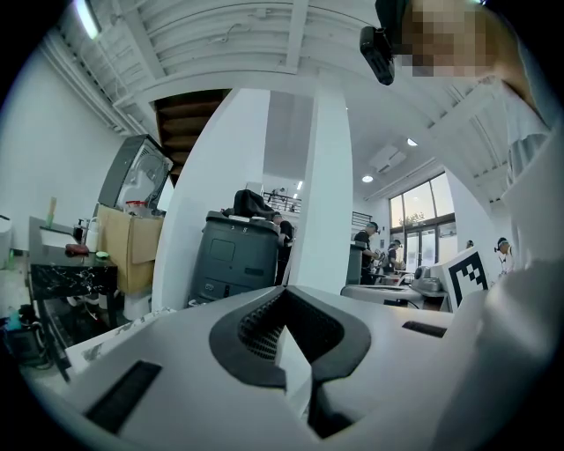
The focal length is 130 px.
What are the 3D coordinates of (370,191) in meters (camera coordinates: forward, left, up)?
(6.681, -4.987, 1.710)

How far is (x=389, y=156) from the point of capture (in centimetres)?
448.5

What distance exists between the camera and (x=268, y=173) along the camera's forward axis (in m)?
6.909

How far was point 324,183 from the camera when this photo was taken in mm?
590

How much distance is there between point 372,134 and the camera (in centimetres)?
395.8

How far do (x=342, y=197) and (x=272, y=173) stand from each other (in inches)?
272.04

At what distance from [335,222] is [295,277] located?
291 mm

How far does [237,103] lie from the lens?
1099 mm

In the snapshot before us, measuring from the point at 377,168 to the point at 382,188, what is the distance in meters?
1.304

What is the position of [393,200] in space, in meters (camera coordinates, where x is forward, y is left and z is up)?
(6.039, -6.084, 1.166)

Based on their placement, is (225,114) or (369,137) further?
(369,137)

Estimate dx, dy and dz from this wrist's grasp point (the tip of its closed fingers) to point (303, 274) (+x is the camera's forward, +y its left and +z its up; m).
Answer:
(0.392, -0.074, -0.157)

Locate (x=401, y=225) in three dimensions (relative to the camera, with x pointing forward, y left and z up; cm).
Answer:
(531.3, -587.8, -17.8)

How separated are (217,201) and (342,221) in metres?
1.193

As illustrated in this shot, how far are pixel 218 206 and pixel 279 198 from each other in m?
6.006

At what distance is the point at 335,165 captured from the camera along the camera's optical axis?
61.8cm

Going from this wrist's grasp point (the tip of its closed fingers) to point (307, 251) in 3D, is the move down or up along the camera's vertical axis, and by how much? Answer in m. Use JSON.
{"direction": "down", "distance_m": 0.067}

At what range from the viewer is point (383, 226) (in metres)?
6.172

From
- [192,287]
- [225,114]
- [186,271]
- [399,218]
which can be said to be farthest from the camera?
[399,218]

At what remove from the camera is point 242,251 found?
809mm

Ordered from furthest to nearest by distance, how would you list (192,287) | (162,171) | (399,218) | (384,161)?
1. (399,218)
2. (384,161)
3. (162,171)
4. (192,287)

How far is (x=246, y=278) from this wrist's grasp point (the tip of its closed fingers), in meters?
0.772

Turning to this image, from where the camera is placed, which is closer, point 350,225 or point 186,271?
point 350,225

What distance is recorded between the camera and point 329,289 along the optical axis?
0.494 m

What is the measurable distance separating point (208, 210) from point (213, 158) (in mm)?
466

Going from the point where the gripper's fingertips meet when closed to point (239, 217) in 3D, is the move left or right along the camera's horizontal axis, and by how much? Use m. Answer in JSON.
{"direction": "left", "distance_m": 0.274}

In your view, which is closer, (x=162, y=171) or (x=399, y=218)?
(x=162, y=171)
